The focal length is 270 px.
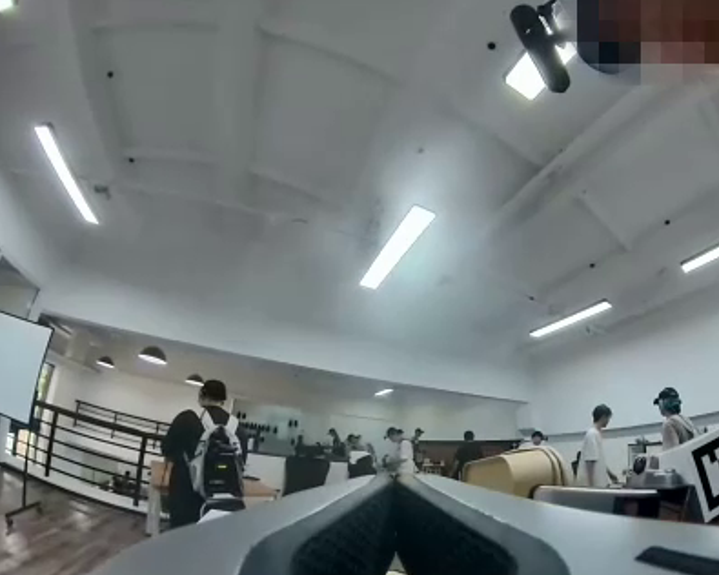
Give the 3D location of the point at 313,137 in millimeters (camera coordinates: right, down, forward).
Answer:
(-460, -1479, 2635)

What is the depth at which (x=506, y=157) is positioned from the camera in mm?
2369

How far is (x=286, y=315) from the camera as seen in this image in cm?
387.2

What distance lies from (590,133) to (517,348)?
14.513ft

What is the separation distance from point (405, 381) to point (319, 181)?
9.752ft

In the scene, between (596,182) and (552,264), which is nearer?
(596,182)

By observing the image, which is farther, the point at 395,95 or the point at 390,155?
the point at 390,155

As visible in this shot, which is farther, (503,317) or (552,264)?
(503,317)

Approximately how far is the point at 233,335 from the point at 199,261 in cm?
124.3

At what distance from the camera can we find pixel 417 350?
169.18 inches

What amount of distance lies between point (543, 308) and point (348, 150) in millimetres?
3747

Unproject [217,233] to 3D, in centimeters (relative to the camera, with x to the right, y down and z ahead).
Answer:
(-200.3, -80.0, 380.1)

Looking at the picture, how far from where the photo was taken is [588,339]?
153.26 inches

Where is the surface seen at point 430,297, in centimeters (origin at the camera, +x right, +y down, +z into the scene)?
(113.9, 14.4, 435.1)

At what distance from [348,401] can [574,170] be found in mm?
6084

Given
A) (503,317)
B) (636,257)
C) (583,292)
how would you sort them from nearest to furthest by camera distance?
(636,257), (583,292), (503,317)

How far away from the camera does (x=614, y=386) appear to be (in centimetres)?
321.5

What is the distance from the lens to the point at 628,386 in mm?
2998

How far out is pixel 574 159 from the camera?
2.086 m

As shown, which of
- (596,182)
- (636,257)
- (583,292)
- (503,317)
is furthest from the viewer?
(503,317)

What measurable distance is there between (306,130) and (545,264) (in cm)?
327.6

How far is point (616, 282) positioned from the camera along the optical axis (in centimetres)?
304.2

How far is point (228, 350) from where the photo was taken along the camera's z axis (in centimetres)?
335.3
